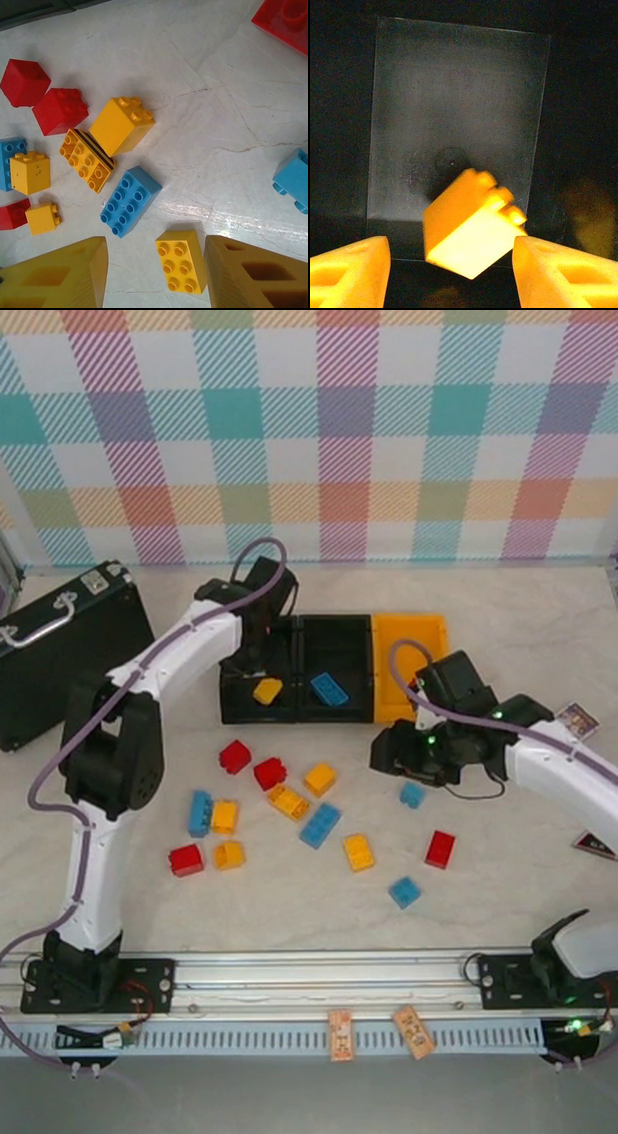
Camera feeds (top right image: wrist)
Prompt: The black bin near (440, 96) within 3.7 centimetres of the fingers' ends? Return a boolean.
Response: false

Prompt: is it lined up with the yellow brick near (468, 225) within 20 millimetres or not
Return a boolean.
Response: true

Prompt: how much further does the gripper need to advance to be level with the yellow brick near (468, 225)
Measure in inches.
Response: approx. 0.8 inches

